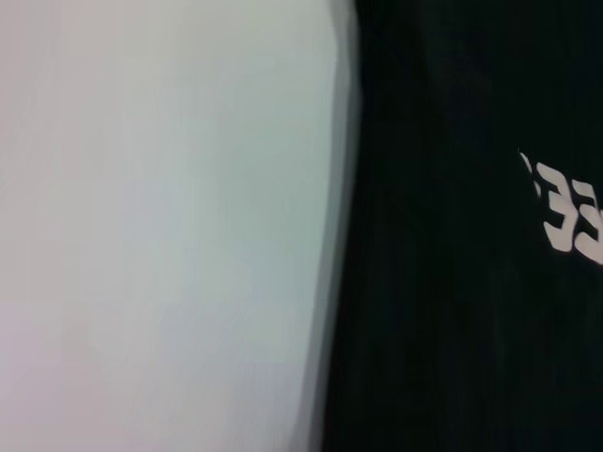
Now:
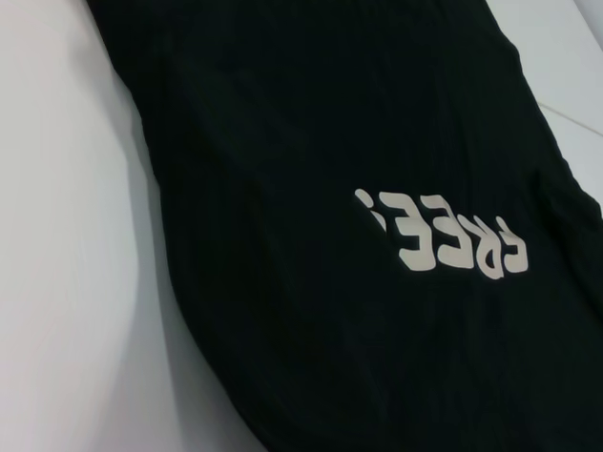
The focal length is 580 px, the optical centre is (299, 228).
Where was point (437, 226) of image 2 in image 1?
[583, 213]
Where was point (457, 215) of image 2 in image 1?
[600, 210]
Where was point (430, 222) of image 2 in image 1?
[578, 207]
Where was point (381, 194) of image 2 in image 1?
[539, 164]
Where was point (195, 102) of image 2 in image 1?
[419, 15]
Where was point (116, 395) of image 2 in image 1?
[294, 254]
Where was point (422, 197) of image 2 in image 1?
[573, 181]
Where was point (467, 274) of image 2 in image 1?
[595, 267]
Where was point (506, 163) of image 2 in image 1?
out of view
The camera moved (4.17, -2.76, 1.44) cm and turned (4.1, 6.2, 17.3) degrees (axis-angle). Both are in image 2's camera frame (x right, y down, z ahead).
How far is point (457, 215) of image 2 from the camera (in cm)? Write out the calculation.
Same point in image 1: (600, 210)
Lens distortion: small
Without the rotation = (600, 210) rotated by (-4.1, -6.2, -17.3) degrees = (512, 176)
Shift in x = 512 - 457 = 55 px
Pixels from centre = 512 - 299 = 213 px
Depth = (focal length · move right - pixels from centre · move ahead) / shift = (580 · 4.17 - 213 · 1.44) / 55 = (2418.6 - 306.72) / 55 = 2111.88 / 55 = 38.4 cm
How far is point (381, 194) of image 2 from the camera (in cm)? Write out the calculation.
Same point in image 1: (539, 164)
Lens distortion: small
Without the rotation = (539, 164) rotated by (-4.1, -6.2, -17.3) degrees = (445, 151)
Shift in x = 445 - 381 = 64 px
Pixels from centre = 445 - 299 = 146 px
Depth = (focal length · move right - pixels from centre · move ahead) / shift = (580 · 4.17 - 146 · 1.44) / 64 = (2418.6 - 210.24) / 64 = 2208.36 / 64 = 34.5 cm
